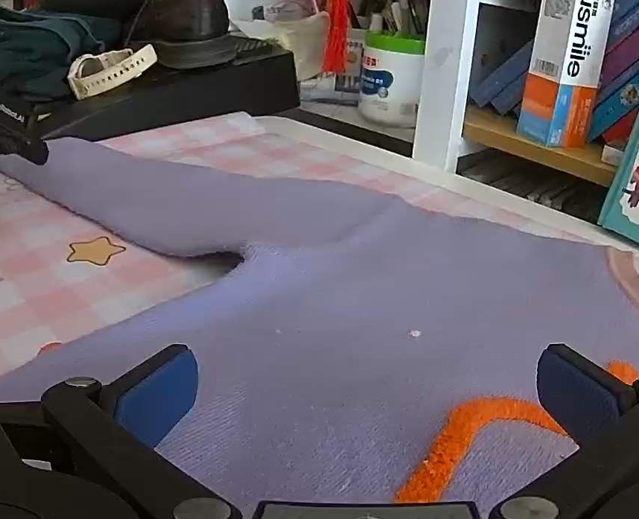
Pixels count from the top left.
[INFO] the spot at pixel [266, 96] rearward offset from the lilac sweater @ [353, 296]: 345 mm.
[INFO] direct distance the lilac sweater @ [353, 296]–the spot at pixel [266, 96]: 407 mm.
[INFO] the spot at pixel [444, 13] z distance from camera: 438 mm.
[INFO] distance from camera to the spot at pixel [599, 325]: 257 mm.
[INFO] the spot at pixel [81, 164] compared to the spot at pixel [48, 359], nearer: The spot at pixel [48, 359].
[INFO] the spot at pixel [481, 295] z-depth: 278 mm.
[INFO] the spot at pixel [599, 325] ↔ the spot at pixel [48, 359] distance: 255 mm.
